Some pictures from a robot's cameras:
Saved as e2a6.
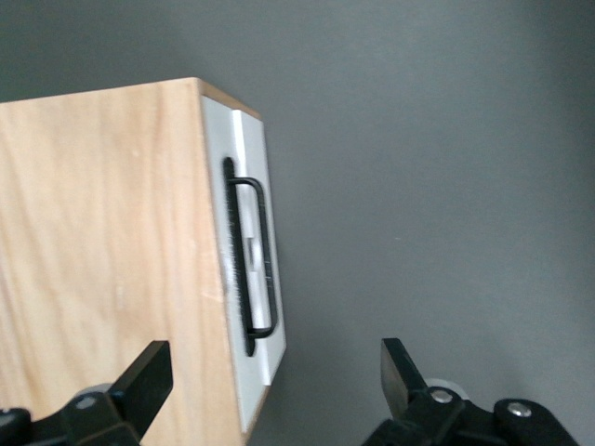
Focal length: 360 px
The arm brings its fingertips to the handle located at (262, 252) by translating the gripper three centimetres left, two centimetres up and twenty-three centimetres forward.
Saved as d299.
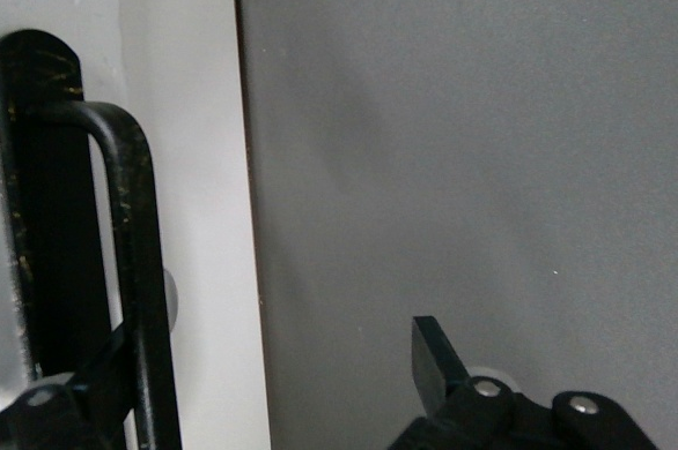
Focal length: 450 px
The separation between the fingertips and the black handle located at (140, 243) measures seven centimetres.
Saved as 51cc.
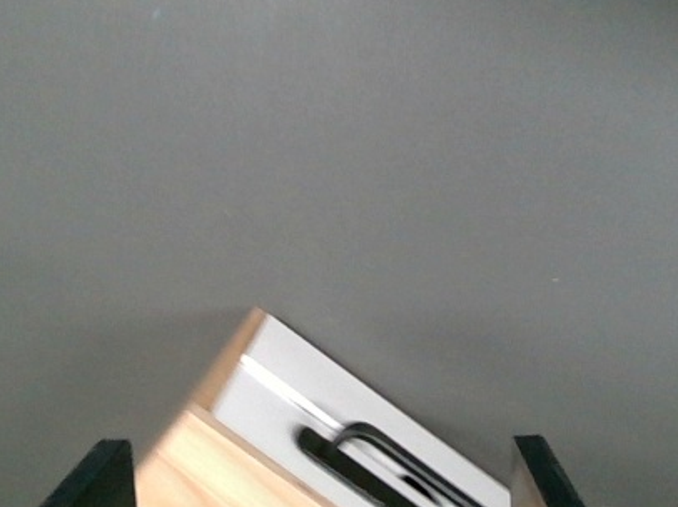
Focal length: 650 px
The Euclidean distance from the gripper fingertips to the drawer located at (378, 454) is twenty-eight centimetres.
